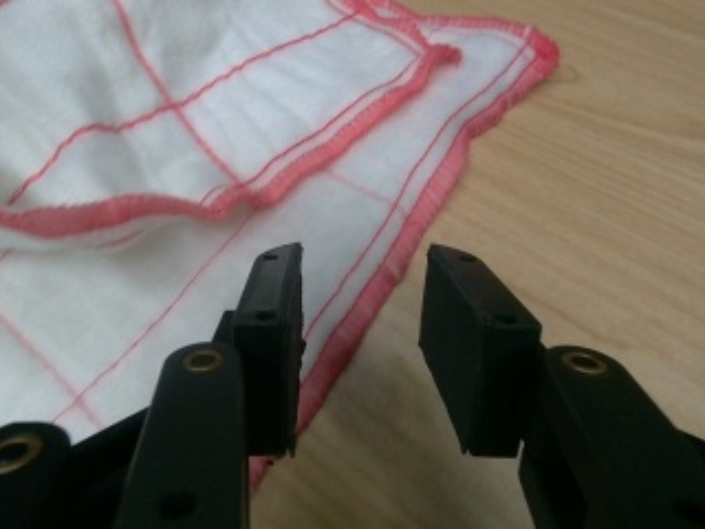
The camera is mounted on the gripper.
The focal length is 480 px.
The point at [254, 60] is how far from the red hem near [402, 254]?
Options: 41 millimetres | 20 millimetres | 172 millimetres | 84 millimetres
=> 84 millimetres
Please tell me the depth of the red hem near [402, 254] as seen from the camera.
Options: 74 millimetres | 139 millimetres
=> 139 millimetres
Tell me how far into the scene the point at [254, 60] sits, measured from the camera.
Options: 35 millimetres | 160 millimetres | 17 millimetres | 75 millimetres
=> 160 millimetres
